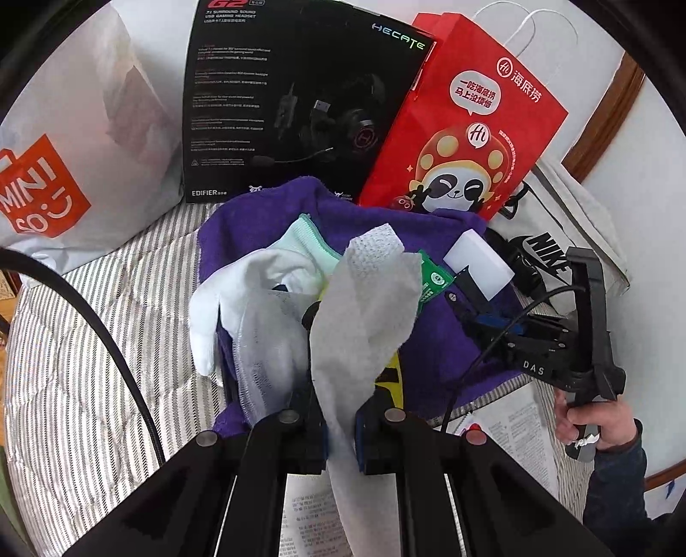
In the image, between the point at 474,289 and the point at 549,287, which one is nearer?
the point at 474,289

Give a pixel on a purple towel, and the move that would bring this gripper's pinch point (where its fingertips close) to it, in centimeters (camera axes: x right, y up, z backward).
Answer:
(437,342), offset (9.7, -0.9, -11.4)

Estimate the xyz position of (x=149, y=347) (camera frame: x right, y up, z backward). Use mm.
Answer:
(-150, -39, -166)

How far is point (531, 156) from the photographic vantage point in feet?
0.85

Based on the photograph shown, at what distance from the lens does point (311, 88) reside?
178mm

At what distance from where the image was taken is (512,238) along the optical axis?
36.1 cm

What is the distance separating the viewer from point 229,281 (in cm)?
15.1

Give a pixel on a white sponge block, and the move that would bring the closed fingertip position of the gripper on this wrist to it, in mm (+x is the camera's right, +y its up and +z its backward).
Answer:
(475, 265), offset (163, 73, -153)

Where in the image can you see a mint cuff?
[309, 245]

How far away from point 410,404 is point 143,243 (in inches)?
11.58

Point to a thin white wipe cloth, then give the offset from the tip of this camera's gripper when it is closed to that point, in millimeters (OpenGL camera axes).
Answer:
(365,308), offset (9, 31, 37)

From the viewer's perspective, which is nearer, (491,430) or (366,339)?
(366,339)

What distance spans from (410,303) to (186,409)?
0.17m

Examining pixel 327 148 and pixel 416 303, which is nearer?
pixel 416 303

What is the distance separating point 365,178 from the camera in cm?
28.5

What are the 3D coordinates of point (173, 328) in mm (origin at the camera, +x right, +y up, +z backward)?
(-133, -25, -181)

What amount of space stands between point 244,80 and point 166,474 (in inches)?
10.09

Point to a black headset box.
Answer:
(300, 99)

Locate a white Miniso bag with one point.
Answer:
[77,141]

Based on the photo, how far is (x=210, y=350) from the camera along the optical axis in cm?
14.4

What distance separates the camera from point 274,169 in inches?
9.65

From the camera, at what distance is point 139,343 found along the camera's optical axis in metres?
0.16

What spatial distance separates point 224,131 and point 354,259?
0.644 ft
